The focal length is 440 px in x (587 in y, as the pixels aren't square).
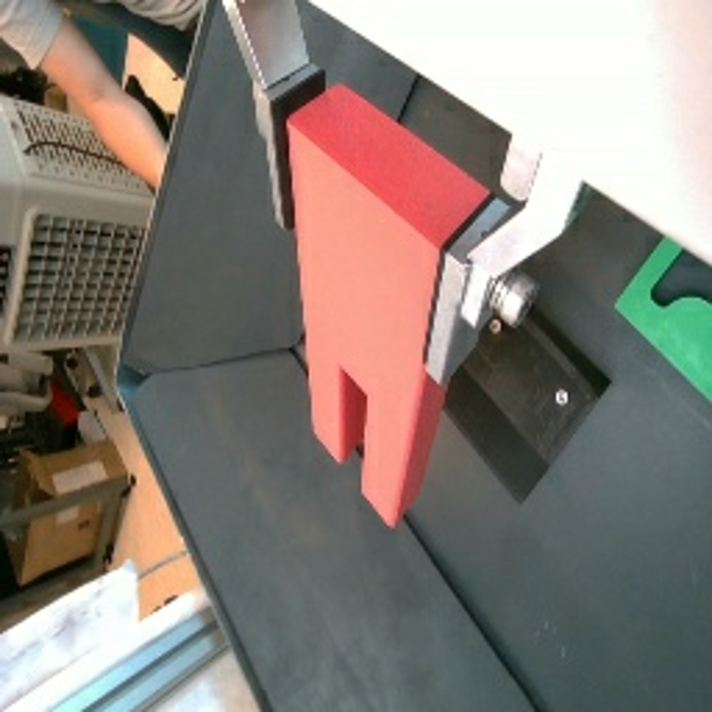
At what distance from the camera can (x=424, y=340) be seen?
12.2 centimetres

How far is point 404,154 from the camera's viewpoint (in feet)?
0.385

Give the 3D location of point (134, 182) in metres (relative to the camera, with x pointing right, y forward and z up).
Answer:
(-0.673, 1.361, 0.412)

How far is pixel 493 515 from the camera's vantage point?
17.21 inches

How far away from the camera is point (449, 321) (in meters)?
0.108

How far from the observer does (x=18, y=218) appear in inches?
44.87

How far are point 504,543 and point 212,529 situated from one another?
1.061 ft

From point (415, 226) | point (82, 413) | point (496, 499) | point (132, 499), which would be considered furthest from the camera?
point (82, 413)

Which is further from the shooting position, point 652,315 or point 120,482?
point 120,482

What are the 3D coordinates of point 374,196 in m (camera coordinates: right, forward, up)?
(0.007, 0.110, 0.030)

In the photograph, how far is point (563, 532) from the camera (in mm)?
398

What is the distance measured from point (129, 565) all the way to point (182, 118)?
36.2 centimetres

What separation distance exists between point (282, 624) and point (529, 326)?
338 millimetres

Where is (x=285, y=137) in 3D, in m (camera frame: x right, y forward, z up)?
(-0.019, 0.131, 0.050)

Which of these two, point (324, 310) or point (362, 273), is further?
point (324, 310)

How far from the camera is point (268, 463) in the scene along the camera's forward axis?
0.529 metres

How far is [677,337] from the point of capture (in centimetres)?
29.9

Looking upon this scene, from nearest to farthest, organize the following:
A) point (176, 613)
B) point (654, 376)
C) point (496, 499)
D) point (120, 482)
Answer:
point (654, 376) → point (496, 499) → point (176, 613) → point (120, 482)

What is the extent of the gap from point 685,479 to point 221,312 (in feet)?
1.634

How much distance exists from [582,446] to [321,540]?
0.279m

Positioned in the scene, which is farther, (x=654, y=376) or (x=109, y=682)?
(x=109, y=682)

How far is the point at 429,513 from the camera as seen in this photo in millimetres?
481

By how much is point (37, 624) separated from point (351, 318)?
41.9 cm
